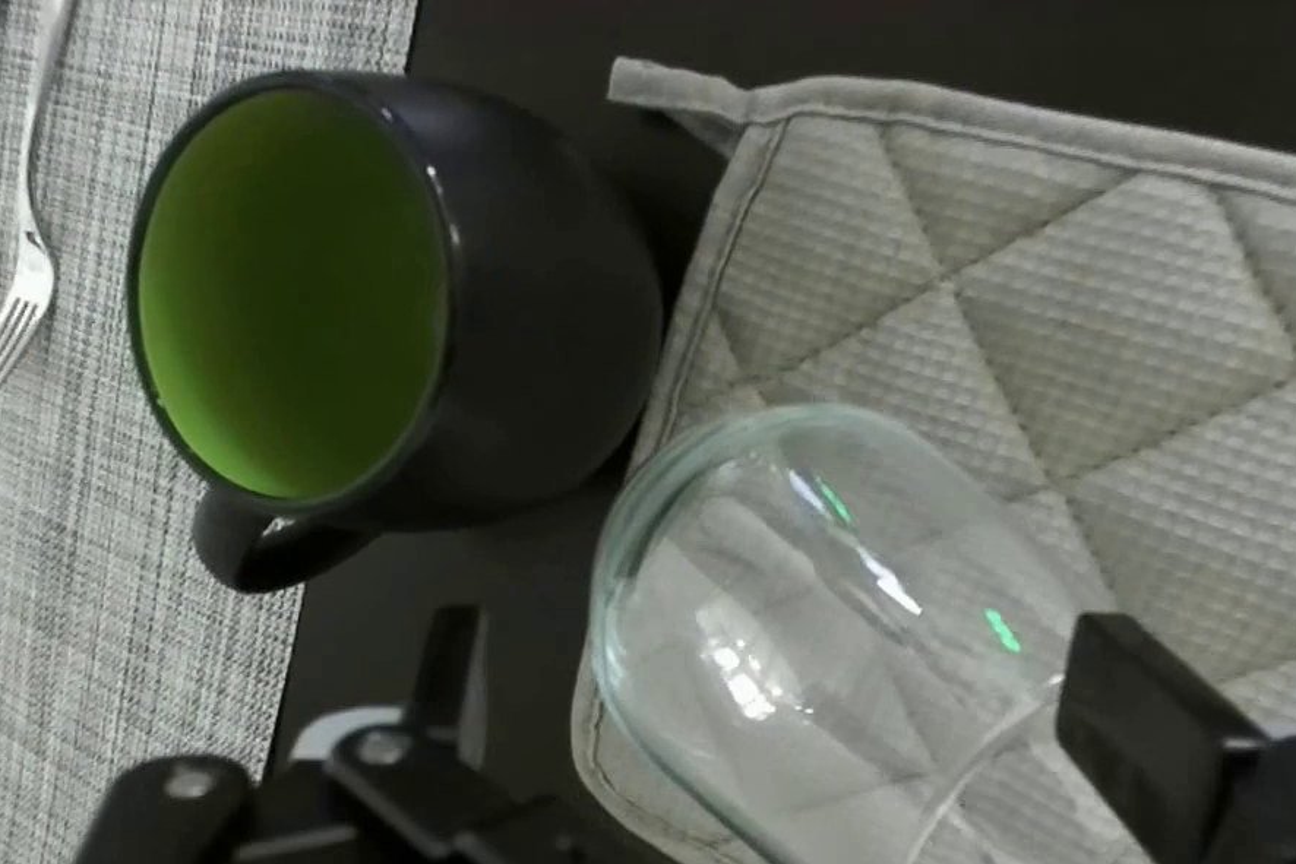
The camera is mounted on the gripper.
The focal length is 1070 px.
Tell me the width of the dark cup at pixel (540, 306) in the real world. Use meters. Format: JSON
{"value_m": 0.115}
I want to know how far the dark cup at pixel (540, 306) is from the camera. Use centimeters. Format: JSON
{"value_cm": 21.4}
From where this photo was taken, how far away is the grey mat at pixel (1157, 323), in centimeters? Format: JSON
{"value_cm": 23.2}
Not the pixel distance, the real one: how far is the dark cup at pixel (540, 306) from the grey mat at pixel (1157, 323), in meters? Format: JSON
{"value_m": 0.134}
